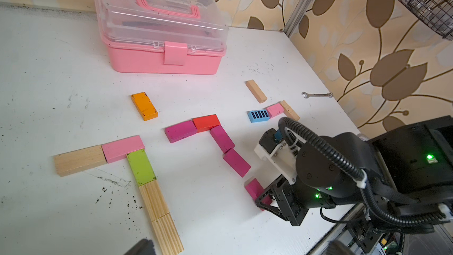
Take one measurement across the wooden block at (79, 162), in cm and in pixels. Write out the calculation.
Real size ≈ 3.3 cm
Edges: (76, 150), (82, 170)
Apparent size = sqrt((82 - 76)^2 + (170 - 150)^2) = 21 px
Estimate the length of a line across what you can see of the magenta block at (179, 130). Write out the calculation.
Real size ≈ 6.0 cm
Edges: (166, 136), (194, 125)
Apparent size = sqrt((194 - 166)^2 + (136 - 125)^2) = 30 px
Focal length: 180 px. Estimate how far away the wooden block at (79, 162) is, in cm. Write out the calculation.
Depth = focal length * real size / apparent size = 180 * 3.3 / 21 = 28.3 cm
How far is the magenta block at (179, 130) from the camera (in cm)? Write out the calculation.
Depth = focal length * real size / apparent size = 180 * 6.0 / 30 = 36.0 cm
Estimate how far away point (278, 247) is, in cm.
34.8
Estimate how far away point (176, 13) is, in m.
0.365
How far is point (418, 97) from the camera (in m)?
0.575
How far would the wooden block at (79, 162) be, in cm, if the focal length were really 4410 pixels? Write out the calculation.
Depth = focal length * real size / apparent size = 4410 * 3.3 / 21 = 693.0 cm
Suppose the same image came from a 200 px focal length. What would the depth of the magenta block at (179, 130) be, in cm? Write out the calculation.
Depth = focal length * real size / apparent size = 200 * 6.0 / 30 = 40.0 cm
